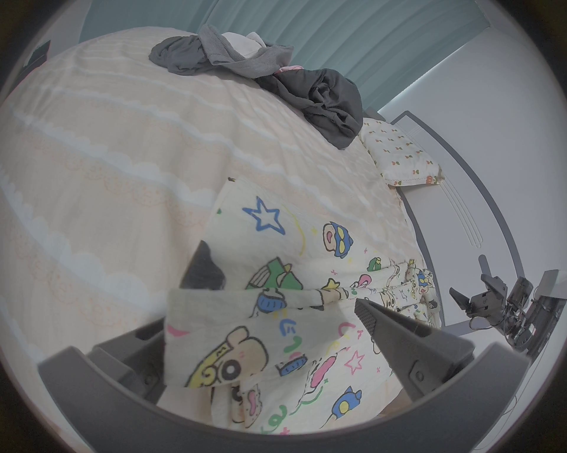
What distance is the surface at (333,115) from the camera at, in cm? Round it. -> Approximately 32 cm.
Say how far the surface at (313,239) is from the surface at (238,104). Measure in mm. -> I get 250 mm.
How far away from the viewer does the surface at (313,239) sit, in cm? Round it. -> Around 13 cm.
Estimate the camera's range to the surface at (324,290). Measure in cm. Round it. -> The surface at (324,290) sits about 11 cm away.
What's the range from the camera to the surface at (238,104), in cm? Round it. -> 21 cm.
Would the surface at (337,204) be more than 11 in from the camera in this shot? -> no
